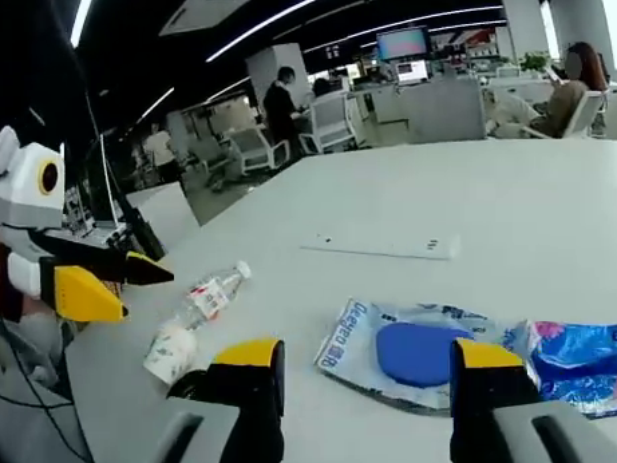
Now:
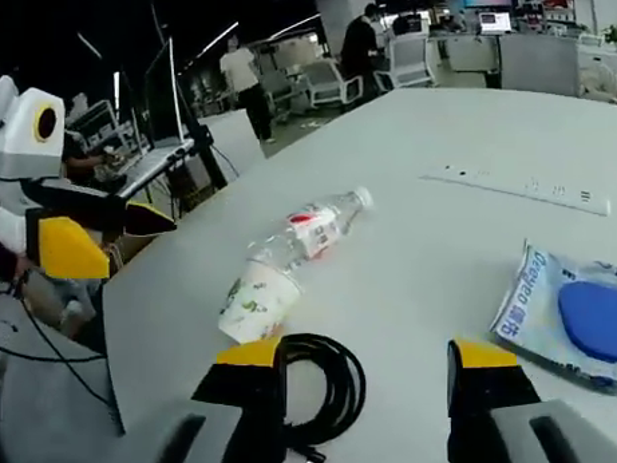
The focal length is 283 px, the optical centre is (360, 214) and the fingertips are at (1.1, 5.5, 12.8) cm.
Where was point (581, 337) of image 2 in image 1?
[388, 368]
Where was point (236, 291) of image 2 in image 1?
[154, 342]
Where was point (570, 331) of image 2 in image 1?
[381, 363]
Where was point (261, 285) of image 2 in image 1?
[168, 338]
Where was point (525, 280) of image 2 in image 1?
[343, 325]
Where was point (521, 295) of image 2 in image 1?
[339, 336]
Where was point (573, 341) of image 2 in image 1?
[384, 371]
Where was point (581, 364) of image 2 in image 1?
[386, 389]
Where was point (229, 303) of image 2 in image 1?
[150, 350]
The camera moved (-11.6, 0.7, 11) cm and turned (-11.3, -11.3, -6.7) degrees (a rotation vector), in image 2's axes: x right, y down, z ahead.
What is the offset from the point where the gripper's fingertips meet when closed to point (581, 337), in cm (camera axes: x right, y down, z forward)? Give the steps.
Match in image 1: (388, 368)
Lens distortion: too large to triangulate
Depth ≈ 16.3 cm
Right of the camera ≈ 18.3 cm
Down from the camera ≈ 10.2 cm
Offset = (right, down, depth) - fingertips = (18.3, 10.2, 16.3) - (1.1, 5.5, 12.8) = (17.2, 4.7, 3.5) cm
Would the fingertips close on that exact spot? no
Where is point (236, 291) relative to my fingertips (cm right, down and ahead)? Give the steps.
Match in image 1: (154, 342)
Lens distortion: too large to triangulate
Depth ≈ 24.9 cm
Right of the camera ≈ -12.1 cm
Down from the camera ≈ 7.4 cm
Offset = (right, down, depth) - fingertips = (-12.1, 7.4, 24.9) - (1.1, 5.5, 12.8) = (-13.2, 1.9, 12.1) cm
Would the fingertips close on that exact spot? no
